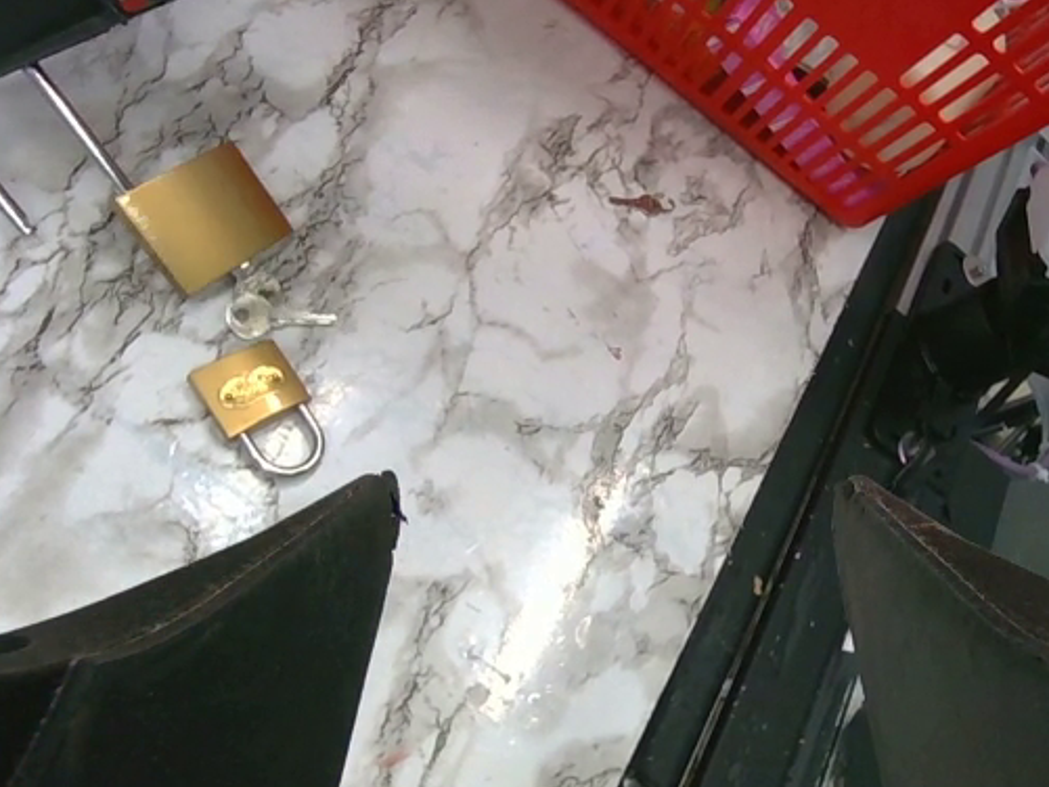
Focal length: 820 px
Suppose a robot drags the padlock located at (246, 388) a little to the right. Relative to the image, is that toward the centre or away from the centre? toward the centre
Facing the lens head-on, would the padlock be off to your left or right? right
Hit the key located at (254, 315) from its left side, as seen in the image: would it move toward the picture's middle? yes
